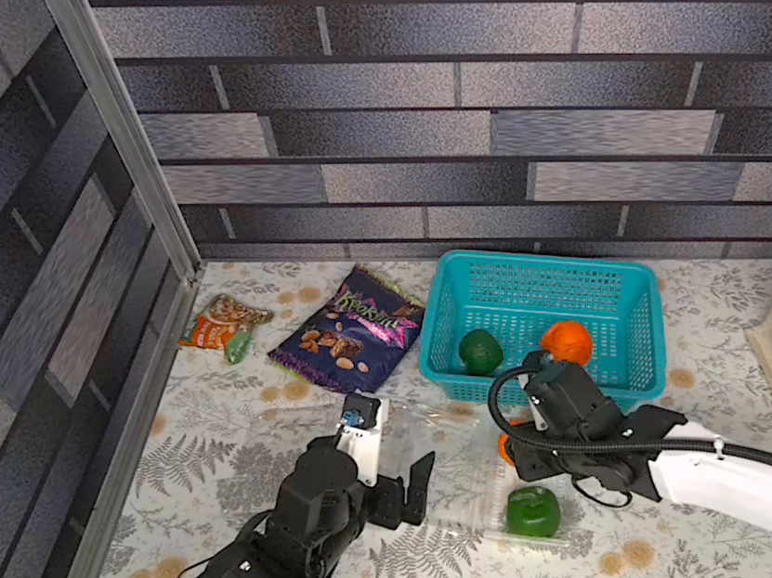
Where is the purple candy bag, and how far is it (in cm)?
(354, 340), 105.5 cm
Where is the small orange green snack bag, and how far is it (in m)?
(227, 325), 1.091 m
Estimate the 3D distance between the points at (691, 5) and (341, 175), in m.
0.595
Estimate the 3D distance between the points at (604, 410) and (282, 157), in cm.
70.9
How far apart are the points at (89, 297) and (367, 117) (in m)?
0.487
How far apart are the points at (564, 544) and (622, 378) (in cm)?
30.1
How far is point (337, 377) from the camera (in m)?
1.026
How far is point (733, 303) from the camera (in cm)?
117.9
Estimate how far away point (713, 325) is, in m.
1.148
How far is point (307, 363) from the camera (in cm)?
105.3
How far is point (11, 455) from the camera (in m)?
0.802
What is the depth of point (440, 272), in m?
1.081
